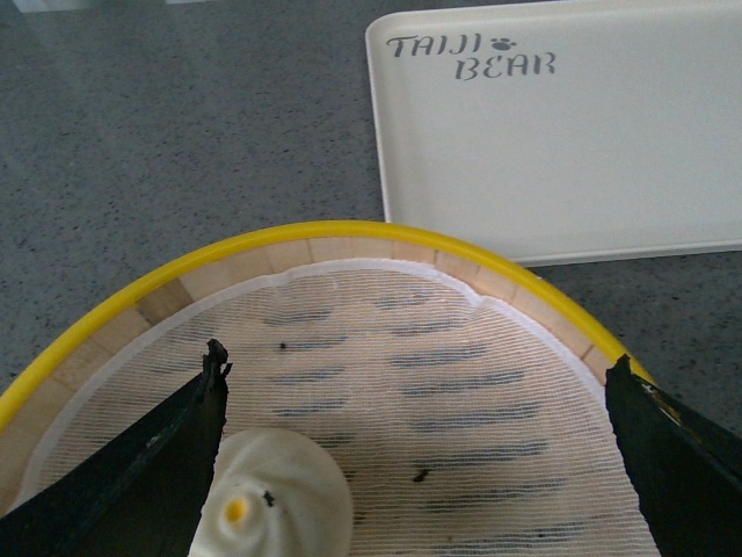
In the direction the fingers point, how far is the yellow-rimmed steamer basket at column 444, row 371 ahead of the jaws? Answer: Still 6.6 centimeters.
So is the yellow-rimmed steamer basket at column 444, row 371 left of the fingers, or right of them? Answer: Should be right.
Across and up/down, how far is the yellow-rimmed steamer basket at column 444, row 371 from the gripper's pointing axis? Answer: Move 2.1 centimeters to the right and 5.4 centimeters down.
